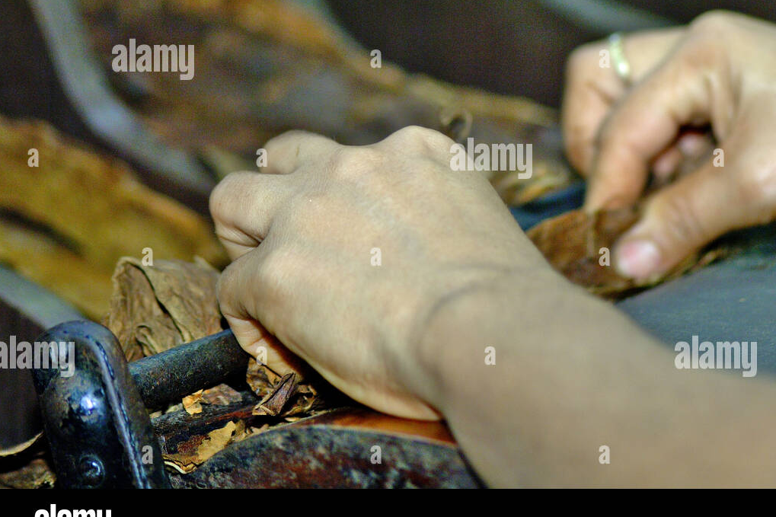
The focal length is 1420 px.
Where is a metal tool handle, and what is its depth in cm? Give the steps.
Location: (117, 402)
Edges: (48, 439), (234, 339)
Apparent size = √((234 − 48)² + (439 − 339)²) = 211 px
Actual size ≈ 6.7 cm
Depth = focal length × actual size / apparent size = 1420 × 6.7 / 211 = 45.1 cm
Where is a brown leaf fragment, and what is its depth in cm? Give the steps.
Location: (589, 250)
Edges: (527, 233), (717, 259)
Apparent size = √((717 − 527)² + (259 − 233)²) = 192 px
Actual size ≈ 8.4 cm
Depth = focal length × actual size / apparent size = 1420 × 8.4 / 192 = 62.1 cm
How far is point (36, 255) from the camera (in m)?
0.79
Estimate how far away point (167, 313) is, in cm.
55.1
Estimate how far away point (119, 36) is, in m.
0.88
